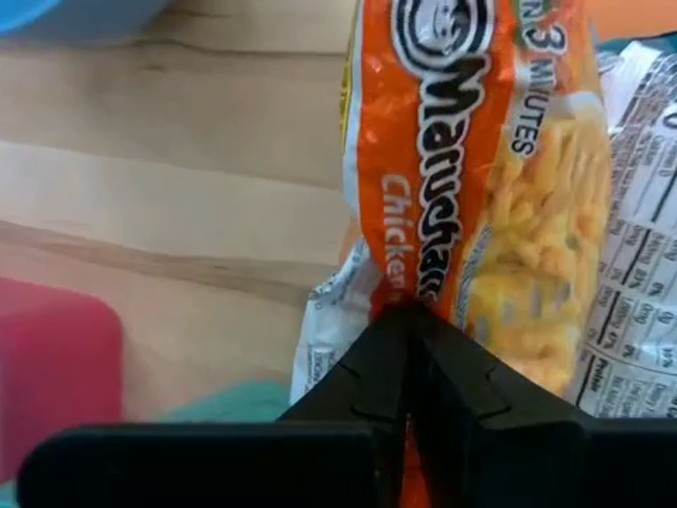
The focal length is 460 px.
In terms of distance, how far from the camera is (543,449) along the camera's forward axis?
0.041 meters

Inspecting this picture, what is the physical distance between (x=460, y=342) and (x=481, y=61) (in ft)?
0.162

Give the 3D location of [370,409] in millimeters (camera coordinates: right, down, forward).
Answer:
(4, 21, 60)

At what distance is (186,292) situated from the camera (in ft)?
0.753

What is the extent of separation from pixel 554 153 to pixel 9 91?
0.277m

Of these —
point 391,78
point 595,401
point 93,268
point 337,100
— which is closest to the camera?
point 391,78

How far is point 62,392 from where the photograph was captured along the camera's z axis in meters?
0.214

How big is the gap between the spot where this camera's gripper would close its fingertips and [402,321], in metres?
0.017

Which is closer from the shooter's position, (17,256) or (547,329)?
(547,329)

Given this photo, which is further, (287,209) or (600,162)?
(287,209)

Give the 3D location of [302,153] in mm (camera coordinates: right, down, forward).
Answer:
(-15, -43, 199)

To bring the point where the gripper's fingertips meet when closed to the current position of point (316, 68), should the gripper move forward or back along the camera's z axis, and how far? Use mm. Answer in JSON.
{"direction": "forward", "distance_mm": 84}

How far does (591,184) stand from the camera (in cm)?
9.2

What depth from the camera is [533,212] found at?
90 mm

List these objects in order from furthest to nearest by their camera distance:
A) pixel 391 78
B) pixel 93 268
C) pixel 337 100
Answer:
pixel 93 268 > pixel 337 100 > pixel 391 78

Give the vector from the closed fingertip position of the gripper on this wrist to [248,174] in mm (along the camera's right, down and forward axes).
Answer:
(-58, -54, 101)

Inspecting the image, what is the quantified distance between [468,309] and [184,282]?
0.554 ft

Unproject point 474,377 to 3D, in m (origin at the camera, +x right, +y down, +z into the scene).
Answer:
(0.021, 0.019, 0.068)

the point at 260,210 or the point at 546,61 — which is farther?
the point at 260,210

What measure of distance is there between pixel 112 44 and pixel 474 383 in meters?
0.235

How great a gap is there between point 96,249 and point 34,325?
0.053 m

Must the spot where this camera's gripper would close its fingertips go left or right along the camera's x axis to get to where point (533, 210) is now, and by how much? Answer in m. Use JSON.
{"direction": "right", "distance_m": 0.021}

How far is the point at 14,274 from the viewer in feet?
0.874

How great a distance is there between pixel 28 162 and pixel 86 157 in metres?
0.039

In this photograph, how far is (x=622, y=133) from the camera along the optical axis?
0.342 feet

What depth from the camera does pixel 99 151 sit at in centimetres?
23.5

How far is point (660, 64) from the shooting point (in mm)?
103
